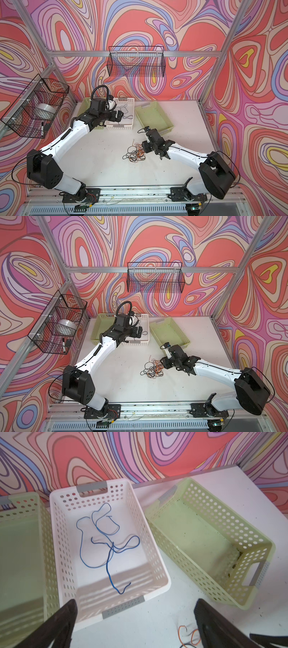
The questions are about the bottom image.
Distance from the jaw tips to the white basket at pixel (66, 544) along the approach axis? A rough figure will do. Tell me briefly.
Still 21 centimetres.
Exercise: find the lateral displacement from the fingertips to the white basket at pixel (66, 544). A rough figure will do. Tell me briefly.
17 centimetres to the left to line up with the white basket at pixel (66, 544).
